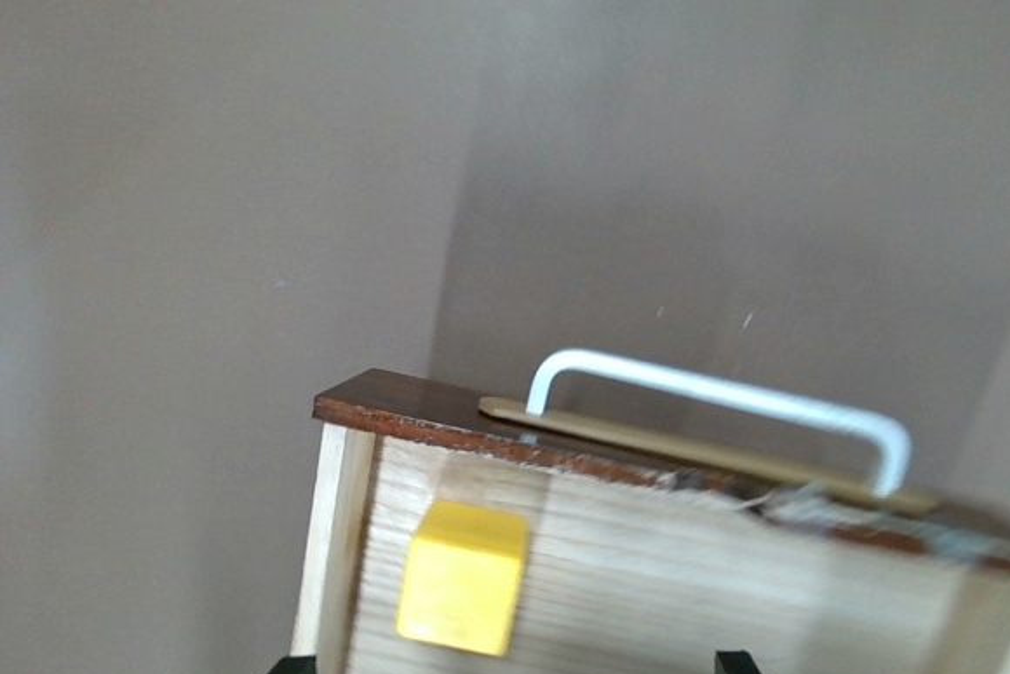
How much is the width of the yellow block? 4.9 cm
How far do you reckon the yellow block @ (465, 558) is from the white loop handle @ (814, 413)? 19.2 cm
